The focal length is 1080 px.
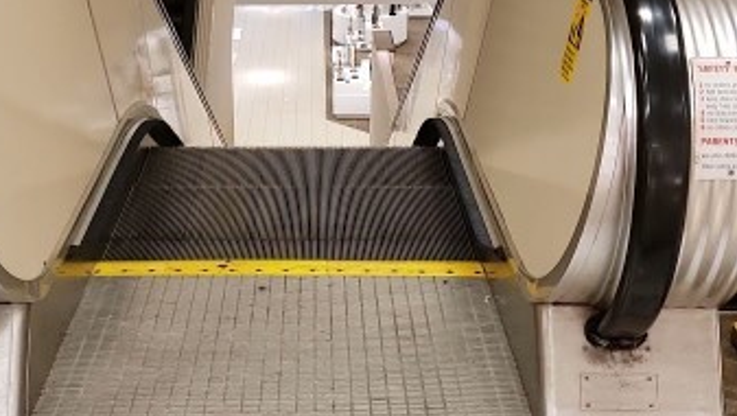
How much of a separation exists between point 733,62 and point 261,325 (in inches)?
53.8

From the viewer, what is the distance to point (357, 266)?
327 cm

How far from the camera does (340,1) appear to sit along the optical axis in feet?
30.4

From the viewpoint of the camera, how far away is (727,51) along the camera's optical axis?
230cm

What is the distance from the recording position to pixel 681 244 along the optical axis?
7.50 feet

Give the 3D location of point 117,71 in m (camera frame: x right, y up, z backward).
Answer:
(-0.89, 0.49, -3.78)

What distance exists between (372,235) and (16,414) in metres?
1.42

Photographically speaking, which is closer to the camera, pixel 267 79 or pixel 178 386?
pixel 178 386

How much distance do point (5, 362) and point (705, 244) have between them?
5.20 feet

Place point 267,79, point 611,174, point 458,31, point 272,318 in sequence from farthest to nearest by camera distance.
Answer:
1. point 267,79
2. point 458,31
3. point 272,318
4. point 611,174

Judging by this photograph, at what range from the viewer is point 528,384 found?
2646mm

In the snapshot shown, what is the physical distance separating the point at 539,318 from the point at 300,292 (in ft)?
2.65

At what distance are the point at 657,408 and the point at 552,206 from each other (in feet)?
1.71

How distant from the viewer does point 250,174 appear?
417cm

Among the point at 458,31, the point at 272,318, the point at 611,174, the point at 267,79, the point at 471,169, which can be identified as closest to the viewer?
the point at 611,174

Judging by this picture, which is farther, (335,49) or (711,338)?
(335,49)

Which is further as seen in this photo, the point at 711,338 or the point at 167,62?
the point at 167,62

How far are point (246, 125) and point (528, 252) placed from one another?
1212 centimetres

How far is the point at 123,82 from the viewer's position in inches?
152

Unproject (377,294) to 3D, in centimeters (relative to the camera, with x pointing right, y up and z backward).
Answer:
(2, -25, -310)

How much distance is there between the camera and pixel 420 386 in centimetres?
268

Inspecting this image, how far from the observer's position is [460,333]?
290 centimetres

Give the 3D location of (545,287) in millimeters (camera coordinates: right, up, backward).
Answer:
(404, -183, -2520)
